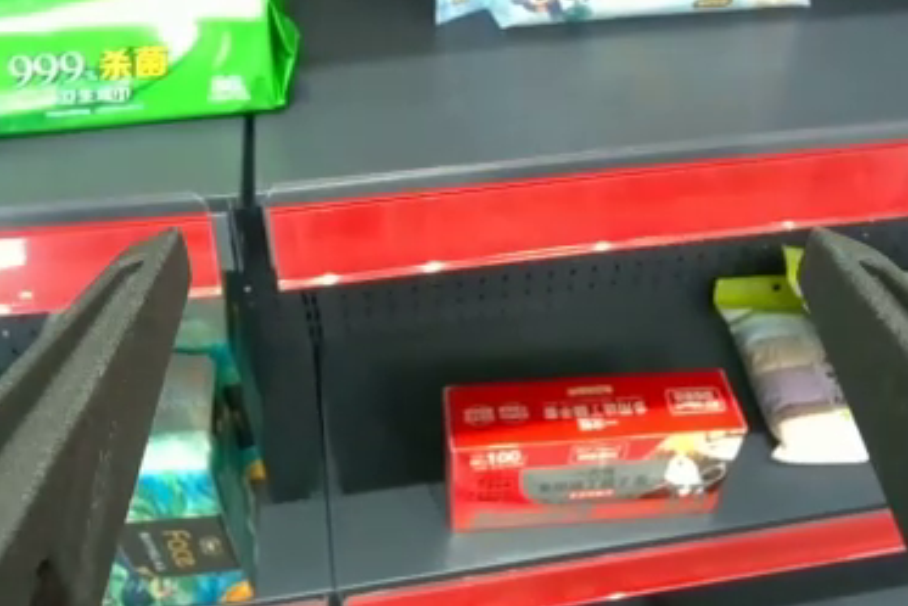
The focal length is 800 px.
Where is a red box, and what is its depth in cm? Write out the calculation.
Pixel: (604, 446)
Edges: (449, 458), (740, 439)
Size in pixels = √((740 − 449)² + (458 − 439)²) = 292 px
Actual size ≈ 23.5 cm
Depth = focal length × actual size / size in pixels = 800 × 23.5 / 292 = 64.4 cm
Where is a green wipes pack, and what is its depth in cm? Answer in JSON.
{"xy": [76, 27], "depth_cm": 38.3}
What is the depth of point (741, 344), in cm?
82.9
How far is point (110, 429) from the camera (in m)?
0.097
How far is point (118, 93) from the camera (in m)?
0.405
